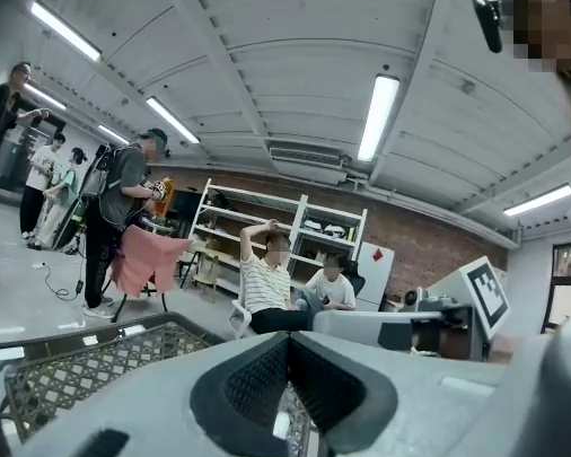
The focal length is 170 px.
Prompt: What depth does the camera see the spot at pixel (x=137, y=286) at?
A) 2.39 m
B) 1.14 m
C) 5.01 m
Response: B

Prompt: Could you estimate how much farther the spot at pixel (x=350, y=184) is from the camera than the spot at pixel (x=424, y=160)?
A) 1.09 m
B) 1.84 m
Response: A

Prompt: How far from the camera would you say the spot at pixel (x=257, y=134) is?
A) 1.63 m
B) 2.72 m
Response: B

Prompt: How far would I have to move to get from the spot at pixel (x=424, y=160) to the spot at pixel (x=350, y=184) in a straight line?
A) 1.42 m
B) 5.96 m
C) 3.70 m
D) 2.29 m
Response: A

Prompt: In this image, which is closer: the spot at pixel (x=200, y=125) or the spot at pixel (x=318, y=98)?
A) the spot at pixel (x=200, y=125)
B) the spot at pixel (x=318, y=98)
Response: B

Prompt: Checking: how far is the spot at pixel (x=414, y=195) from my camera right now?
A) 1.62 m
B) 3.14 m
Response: B

